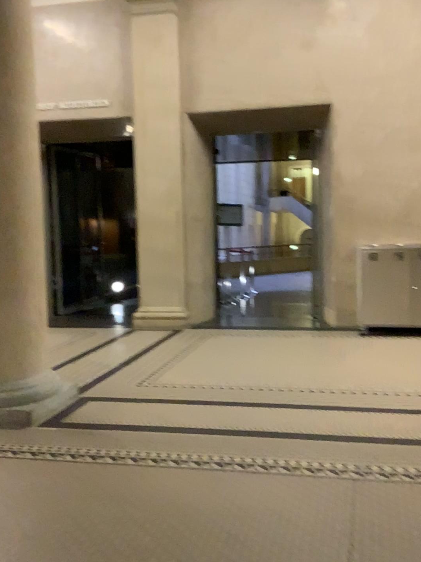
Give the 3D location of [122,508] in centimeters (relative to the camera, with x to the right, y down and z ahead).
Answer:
(-41, 106, 299)

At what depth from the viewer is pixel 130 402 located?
4694 mm

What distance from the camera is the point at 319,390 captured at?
4.81m

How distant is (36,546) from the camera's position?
266cm

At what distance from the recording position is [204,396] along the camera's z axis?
4814 millimetres

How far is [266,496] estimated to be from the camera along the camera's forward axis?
3.08 meters

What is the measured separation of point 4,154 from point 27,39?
0.81m

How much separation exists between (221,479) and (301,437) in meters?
0.78

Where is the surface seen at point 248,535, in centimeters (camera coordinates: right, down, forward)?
(16, 108, 271)

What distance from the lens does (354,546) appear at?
2582 millimetres

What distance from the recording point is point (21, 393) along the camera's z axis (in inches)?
178

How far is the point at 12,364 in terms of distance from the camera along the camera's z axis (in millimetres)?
4406

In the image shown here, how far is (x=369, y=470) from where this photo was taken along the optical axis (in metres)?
3.36

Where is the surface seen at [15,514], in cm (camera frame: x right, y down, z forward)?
(-90, 108, 296)
